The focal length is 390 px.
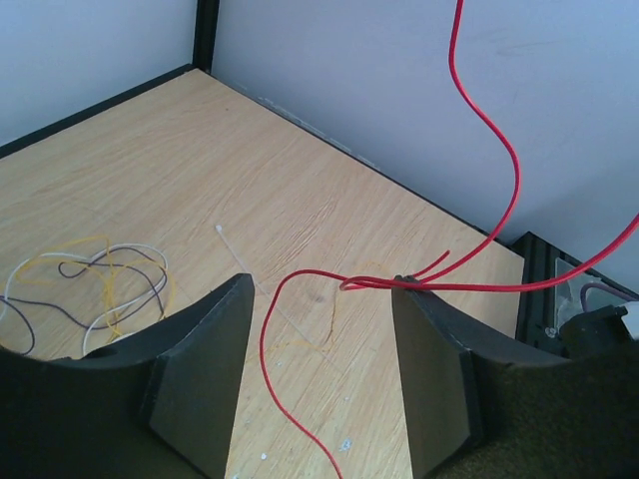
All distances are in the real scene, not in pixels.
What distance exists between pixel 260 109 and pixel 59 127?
32.2cm

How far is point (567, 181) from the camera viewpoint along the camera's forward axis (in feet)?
2.145

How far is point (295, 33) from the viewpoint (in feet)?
2.275

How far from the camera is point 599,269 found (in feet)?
2.372

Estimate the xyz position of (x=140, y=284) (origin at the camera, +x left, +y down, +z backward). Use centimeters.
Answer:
(20.3, 5.0, -43.9)

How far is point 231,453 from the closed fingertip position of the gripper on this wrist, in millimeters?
291

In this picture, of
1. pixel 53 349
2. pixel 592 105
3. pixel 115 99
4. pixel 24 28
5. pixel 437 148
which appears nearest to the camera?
pixel 53 349

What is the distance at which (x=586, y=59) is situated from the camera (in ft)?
1.780

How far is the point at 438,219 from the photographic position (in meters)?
0.680

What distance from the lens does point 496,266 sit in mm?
649

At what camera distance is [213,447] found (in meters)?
0.096

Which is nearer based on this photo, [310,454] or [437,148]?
[310,454]

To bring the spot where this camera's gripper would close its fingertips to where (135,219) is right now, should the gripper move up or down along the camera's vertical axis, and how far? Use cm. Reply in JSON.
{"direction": "up", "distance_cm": 4.5}

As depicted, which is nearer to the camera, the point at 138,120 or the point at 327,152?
the point at 138,120

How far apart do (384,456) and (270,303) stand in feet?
0.684

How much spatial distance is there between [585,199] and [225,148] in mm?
611

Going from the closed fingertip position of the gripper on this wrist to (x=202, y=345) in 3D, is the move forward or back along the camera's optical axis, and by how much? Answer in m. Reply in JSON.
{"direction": "back", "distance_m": 0.062}

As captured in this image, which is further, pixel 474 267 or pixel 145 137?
pixel 474 267

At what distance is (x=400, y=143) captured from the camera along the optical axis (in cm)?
73.8

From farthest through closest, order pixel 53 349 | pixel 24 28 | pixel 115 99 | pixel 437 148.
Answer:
pixel 437 148
pixel 115 99
pixel 24 28
pixel 53 349

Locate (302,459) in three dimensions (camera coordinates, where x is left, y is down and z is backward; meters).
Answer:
(0.017, 0.214, -0.378)

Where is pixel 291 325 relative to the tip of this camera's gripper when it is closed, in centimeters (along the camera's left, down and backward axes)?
(2.8, 8.4, -31.7)

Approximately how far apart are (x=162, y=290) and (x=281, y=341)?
14.7 centimetres

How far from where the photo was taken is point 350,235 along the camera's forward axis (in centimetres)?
59.0

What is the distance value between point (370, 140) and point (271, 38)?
0.865 feet

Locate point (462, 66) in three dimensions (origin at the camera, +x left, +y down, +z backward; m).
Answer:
(-0.226, -0.276, -0.615)

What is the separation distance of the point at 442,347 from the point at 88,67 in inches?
26.77
